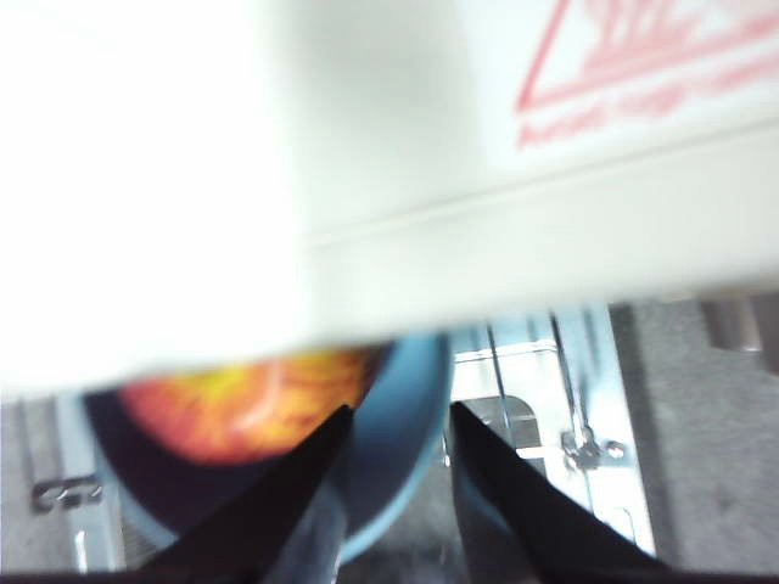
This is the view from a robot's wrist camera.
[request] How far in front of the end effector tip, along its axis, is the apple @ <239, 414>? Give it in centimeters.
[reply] 1.0 centimeters
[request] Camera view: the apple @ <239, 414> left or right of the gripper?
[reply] Left
